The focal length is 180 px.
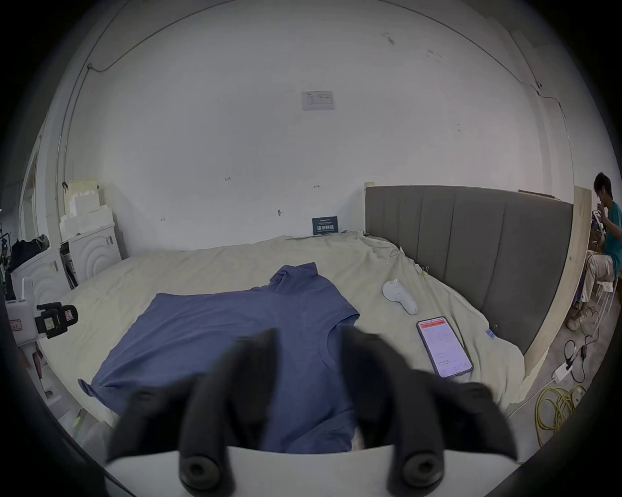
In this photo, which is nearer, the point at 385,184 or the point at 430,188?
the point at 430,188

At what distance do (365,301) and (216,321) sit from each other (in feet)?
1.315

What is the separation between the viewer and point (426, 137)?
1.105 m

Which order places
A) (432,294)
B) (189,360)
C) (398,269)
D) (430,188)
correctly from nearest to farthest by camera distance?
(189,360) < (432,294) < (430,188) < (398,269)

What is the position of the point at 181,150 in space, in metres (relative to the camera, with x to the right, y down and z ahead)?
(-0.974, -0.739, 1.023)

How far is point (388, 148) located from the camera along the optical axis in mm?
1133

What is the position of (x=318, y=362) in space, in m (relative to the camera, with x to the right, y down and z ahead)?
(0.014, 0.217, 0.308)

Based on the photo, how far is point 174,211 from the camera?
3.783 feet

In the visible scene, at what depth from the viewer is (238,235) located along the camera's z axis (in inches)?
49.06

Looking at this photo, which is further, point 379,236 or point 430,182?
point 430,182

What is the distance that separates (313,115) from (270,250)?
946 mm

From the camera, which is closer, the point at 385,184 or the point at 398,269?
the point at 398,269

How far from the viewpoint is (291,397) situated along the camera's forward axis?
24.1 centimetres

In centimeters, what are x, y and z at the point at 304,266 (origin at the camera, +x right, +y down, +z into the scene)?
(-2.4, 6.0, 62.2)

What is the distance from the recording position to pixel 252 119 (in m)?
1.020

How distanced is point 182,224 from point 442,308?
159.0 centimetres

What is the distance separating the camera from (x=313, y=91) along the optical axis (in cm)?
98.1

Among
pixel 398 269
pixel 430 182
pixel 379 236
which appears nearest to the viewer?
pixel 398 269

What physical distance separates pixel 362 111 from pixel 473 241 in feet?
3.928

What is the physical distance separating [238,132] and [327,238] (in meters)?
0.952

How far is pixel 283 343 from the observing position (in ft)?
1.183

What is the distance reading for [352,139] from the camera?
110.6 centimetres

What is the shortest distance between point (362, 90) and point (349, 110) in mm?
232
